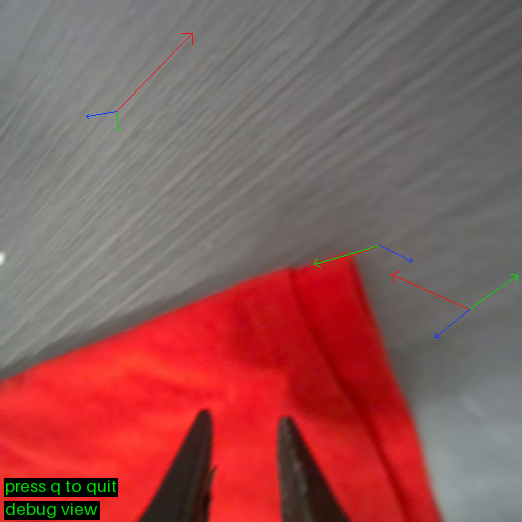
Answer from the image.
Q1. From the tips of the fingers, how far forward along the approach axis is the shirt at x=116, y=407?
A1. 3.6cm

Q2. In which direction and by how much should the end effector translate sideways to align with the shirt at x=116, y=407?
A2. left: 6.1cm

